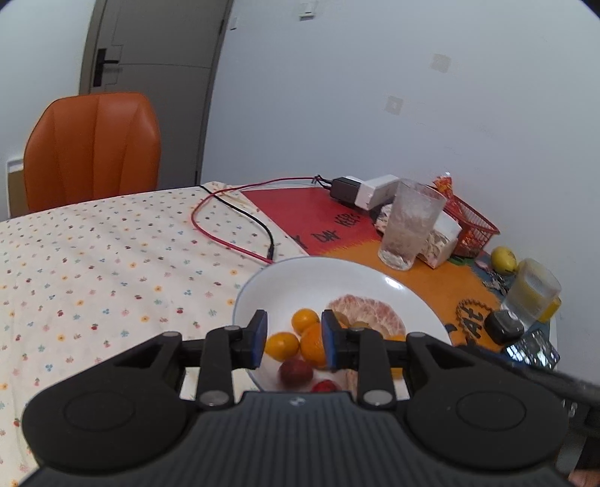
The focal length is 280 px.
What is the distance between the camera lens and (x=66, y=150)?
0.618 m

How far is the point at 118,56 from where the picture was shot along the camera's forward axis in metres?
1.073

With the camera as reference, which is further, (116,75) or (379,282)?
(116,75)

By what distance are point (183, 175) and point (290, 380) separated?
6.397 ft

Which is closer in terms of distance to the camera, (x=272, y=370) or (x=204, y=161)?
(x=272, y=370)

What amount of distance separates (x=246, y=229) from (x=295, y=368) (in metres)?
0.250

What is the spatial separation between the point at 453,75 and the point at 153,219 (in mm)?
797

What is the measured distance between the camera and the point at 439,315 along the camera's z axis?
340 millimetres

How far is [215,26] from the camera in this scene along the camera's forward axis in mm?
1322

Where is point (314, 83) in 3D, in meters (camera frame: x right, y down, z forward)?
(0.069, -0.653, 0.951)

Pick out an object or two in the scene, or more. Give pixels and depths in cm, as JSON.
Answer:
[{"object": "counter", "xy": [94, 262], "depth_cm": 26.6}, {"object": "dark red fruit", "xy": [294, 371], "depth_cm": 20.3}, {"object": "pale pink peeled segments", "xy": [369, 315], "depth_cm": 27.5}, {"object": "white plate", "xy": [300, 274], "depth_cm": 29.7}]

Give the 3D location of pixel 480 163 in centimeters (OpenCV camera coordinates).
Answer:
(47.6, -22.4, 58.2)

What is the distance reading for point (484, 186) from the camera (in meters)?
0.588

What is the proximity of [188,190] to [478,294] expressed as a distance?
560 millimetres

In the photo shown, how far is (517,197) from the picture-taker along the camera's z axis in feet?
1.712

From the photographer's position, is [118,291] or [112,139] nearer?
[118,291]

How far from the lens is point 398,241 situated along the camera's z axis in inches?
15.52

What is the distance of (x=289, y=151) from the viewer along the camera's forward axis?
1143 millimetres
